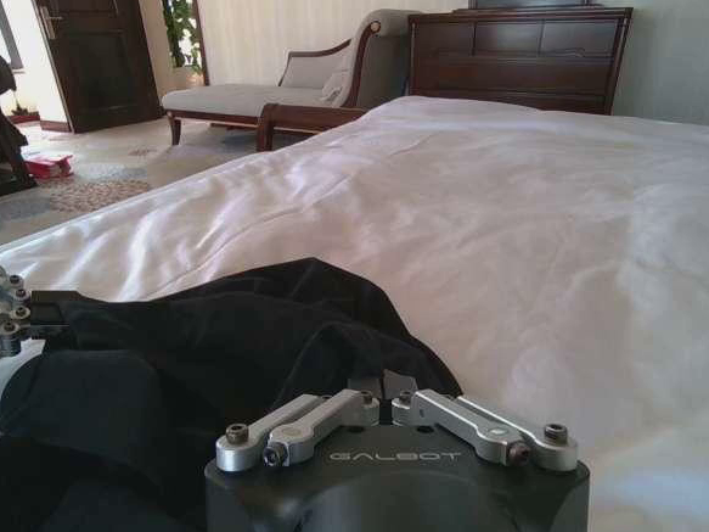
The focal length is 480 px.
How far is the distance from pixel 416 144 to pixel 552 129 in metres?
0.322

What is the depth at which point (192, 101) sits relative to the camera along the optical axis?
137.13 inches

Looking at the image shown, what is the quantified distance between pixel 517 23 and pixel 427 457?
9.316ft

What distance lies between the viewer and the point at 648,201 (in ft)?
1.995

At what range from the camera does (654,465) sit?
27.4cm

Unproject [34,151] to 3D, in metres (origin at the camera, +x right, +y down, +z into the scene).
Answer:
(-2.377, -0.850, 3.527)

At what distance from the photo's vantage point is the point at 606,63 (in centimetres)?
237.6

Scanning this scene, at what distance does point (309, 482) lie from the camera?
0.111 m

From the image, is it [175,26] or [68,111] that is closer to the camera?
[68,111]

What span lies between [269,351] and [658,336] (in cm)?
30.4

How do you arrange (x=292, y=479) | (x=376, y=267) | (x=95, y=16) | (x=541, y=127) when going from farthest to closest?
(x=95, y=16) → (x=541, y=127) → (x=376, y=267) → (x=292, y=479)

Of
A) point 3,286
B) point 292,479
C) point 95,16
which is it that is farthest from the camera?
point 95,16

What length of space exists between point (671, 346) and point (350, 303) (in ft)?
0.820

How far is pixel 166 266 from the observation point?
0.496m

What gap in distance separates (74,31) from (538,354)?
4827 millimetres

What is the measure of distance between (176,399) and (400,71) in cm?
318.2

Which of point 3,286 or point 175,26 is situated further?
point 175,26

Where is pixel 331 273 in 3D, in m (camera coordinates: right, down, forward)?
(-0.020, 0.006, 0.401)

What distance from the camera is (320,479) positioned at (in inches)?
4.38

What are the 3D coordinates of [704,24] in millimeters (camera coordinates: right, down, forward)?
(1833, -1261, 2498)

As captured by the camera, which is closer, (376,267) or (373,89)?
(376,267)

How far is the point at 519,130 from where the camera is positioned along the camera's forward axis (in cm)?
99.0

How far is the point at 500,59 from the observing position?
102.09 inches
